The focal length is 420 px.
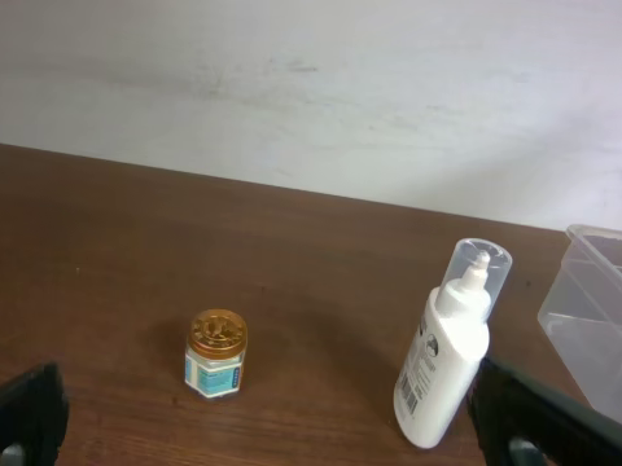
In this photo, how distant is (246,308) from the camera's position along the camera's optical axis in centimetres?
38.0

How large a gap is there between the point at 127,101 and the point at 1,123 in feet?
0.723

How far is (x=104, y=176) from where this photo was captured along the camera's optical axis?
0.578 meters

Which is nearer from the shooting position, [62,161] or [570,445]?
[570,445]

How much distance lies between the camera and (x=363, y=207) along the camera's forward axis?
0.619 metres

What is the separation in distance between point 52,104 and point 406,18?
1.693ft

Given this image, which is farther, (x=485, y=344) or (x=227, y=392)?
(x=227, y=392)

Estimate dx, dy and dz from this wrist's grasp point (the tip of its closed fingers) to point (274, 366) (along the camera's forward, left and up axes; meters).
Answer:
(0.230, 0.019, -0.070)

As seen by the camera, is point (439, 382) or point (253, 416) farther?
point (253, 416)

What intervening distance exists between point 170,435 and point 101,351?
3.66 inches

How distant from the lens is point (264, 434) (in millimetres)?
272

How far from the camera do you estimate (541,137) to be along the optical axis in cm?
59.3

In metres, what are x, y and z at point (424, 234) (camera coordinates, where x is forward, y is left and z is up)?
(0.572, -0.148, -0.003)

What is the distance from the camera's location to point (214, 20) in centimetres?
53.8

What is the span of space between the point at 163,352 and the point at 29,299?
13.4 centimetres

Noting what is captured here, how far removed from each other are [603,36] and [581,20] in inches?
1.39

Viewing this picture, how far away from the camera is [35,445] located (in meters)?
0.078

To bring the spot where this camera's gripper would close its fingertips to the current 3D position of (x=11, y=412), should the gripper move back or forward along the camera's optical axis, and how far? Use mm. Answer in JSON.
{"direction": "back", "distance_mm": 24}

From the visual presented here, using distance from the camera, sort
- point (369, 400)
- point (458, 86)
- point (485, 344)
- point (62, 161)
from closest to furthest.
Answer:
point (485, 344), point (369, 400), point (458, 86), point (62, 161)

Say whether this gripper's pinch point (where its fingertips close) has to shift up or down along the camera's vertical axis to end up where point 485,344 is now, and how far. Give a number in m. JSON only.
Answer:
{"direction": "down", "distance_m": 0.028}

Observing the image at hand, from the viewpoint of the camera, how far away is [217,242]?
0.471 meters

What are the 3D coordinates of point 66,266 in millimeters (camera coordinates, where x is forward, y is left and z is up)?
(387, 237, -32)

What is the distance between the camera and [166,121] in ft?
1.981

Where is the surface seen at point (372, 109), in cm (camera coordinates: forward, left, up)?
(58.4, -8.2, 16.9)

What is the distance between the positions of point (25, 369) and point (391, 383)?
269 millimetres

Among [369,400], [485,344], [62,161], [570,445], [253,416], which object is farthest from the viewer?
[62,161]

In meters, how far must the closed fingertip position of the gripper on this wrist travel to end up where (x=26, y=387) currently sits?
0.049
